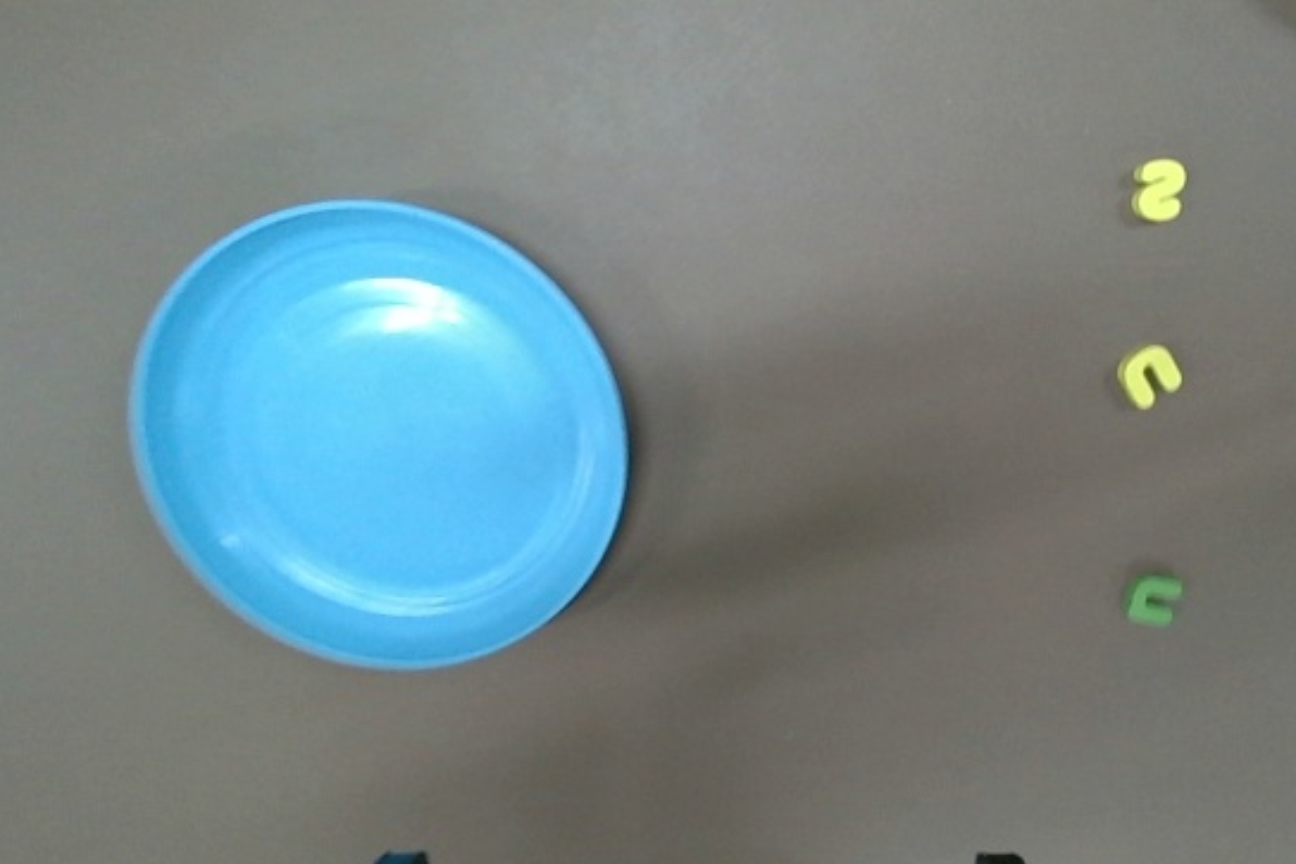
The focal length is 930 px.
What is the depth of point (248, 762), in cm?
44.1
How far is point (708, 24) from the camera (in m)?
0.364
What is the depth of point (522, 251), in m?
0.383
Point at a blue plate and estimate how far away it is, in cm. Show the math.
Location: (382, 436)
Endpoints: (132, 434), (625, 434)
Apparent size = 625 - 132 = 493 px
Real size ~ 19.6 cm
Depth = focal length * real size / apparent size = 930 * 19.6 / 493 = 37.0 cm
